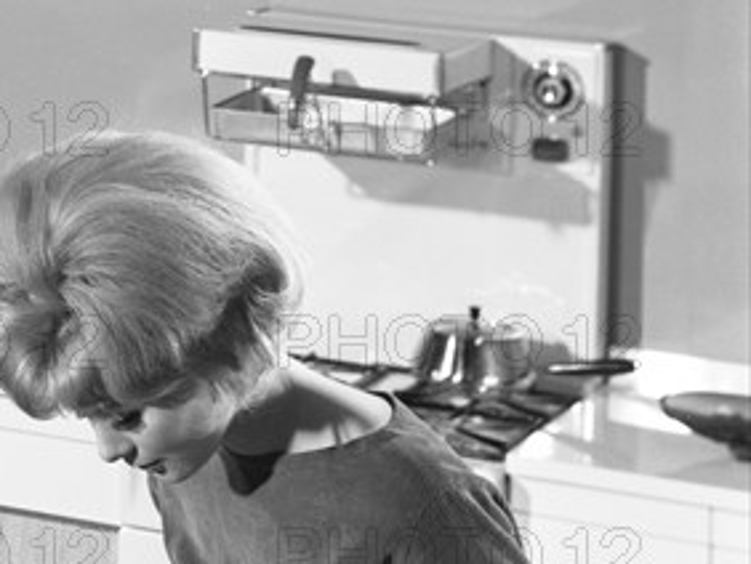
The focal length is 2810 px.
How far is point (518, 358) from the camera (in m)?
4.227
